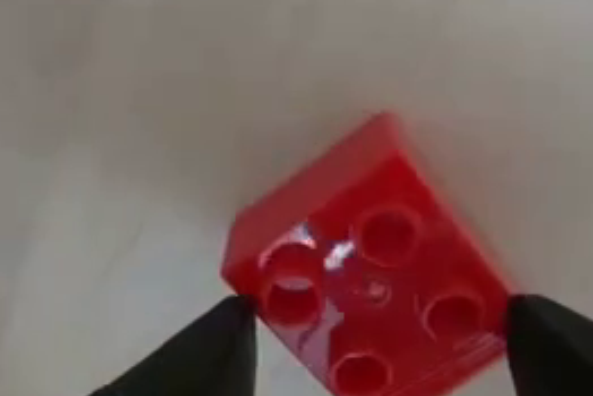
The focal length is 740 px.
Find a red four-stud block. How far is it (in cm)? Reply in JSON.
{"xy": [370, 302], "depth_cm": 10.0}
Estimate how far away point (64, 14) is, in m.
0.099
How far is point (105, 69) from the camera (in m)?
0.102
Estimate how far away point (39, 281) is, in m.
0.114
